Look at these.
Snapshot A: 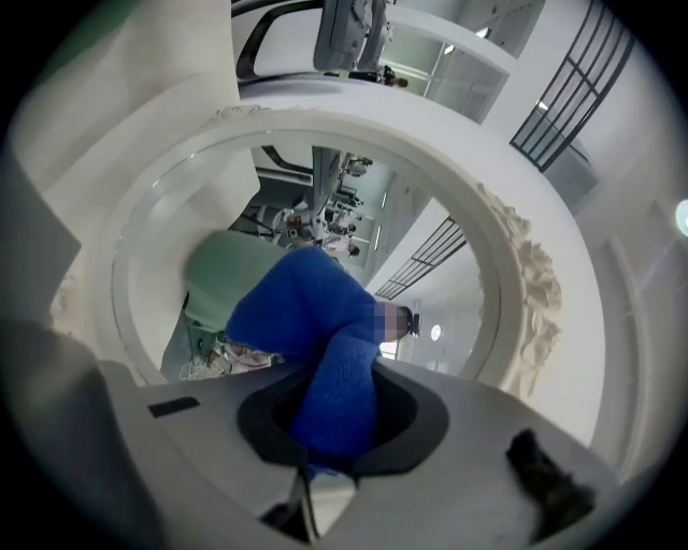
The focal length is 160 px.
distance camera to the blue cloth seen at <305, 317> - 104 mm
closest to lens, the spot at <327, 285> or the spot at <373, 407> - The spot at <373, 407>
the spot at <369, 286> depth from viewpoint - 6023 mm
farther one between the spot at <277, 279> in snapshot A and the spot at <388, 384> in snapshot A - The spot at <277, 279> in snapshot A
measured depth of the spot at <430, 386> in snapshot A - 61 mm
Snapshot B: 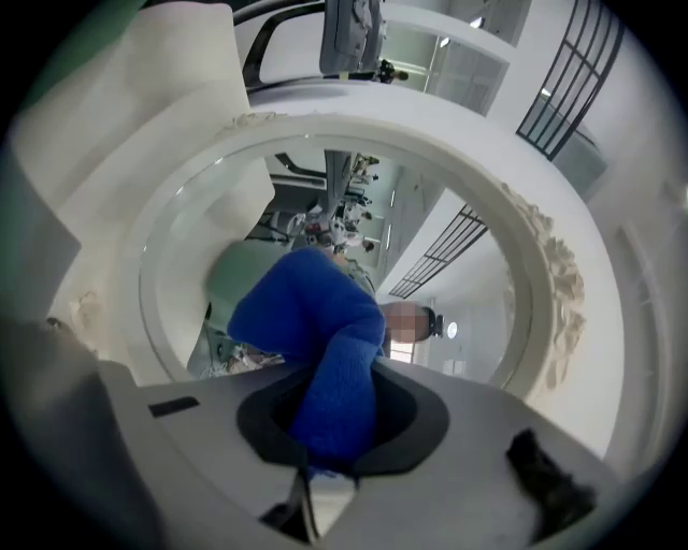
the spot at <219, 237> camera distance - 512 mm
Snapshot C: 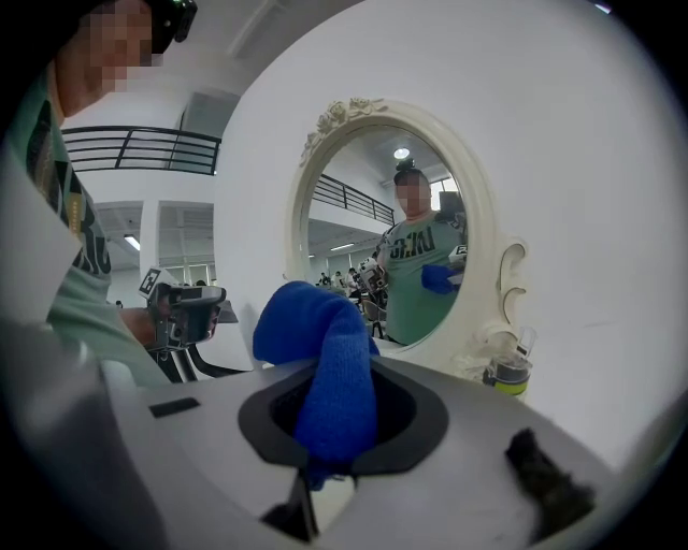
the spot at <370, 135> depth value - 341 mm
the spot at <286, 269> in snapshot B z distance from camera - 109 mm
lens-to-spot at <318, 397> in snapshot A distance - 66 mm
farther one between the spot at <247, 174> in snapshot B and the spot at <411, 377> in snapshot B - The spot at <247, 174> in snapshot B
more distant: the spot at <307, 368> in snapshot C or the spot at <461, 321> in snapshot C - The spot at <461, 321> in snapshot C
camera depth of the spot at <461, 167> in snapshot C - 197 mm
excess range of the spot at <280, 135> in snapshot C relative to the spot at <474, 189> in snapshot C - 384 mm
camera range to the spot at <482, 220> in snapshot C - 192 mm
